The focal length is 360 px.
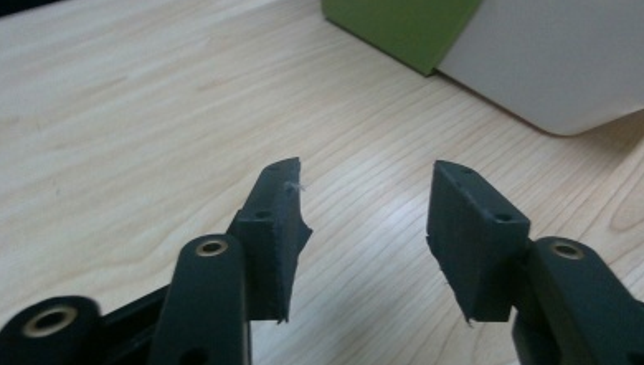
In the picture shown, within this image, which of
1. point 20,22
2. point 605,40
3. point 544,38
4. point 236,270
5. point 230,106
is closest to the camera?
point 236,270

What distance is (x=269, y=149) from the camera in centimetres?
20.2

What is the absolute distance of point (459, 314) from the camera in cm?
13.5

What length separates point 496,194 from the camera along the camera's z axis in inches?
3.23

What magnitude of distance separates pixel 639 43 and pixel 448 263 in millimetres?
122

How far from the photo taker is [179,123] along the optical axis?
0.225 metres

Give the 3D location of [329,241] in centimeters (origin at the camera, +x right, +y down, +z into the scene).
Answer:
(0.3, 2.6, 16.0)

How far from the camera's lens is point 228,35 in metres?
0.293

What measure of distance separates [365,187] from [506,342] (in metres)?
0.088

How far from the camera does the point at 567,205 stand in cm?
16.0

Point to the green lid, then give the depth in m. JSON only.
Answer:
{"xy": [395, 14], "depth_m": 0.223}

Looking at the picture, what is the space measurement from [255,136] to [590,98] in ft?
0.557

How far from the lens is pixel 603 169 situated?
0.561ft

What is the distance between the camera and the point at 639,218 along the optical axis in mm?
153

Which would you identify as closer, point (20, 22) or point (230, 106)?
point (230, 106)

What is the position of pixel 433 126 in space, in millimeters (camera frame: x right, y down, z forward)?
(63, -32, 202)

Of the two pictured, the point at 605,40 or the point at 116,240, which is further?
the point at 116,240

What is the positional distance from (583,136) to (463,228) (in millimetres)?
153

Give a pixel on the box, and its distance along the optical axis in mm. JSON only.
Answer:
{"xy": [578, 53], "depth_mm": 151}
